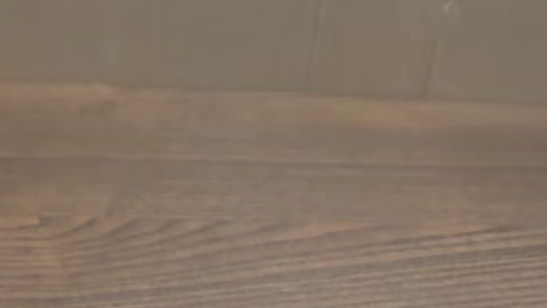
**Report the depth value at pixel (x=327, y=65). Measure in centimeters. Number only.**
63.4

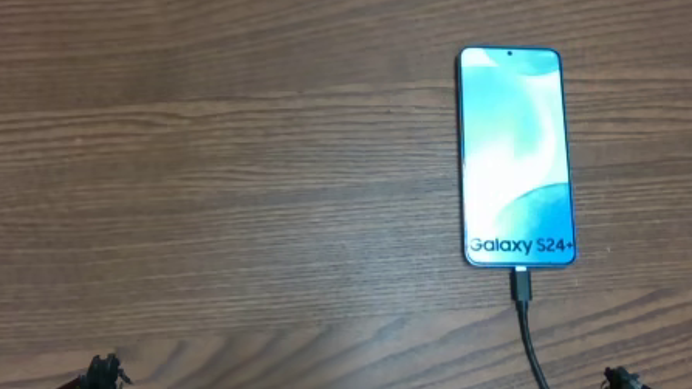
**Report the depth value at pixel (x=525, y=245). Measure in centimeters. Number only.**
32.8

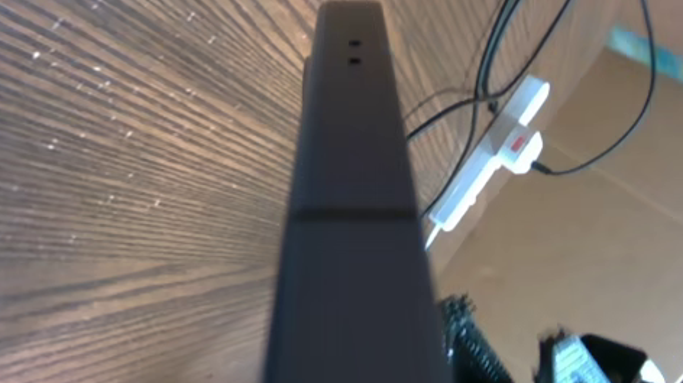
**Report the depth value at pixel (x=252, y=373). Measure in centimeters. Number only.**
40.5

